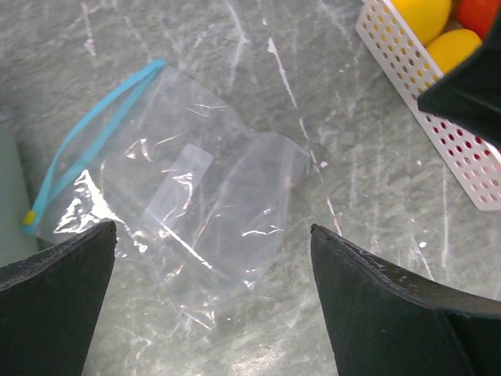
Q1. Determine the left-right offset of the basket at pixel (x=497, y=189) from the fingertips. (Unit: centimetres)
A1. right 27.2

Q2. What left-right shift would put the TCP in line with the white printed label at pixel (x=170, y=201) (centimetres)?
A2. left 6.2

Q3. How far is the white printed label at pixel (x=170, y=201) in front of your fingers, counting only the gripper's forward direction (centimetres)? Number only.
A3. 16.2

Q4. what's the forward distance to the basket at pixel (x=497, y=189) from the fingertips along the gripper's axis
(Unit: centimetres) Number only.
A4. 13.0

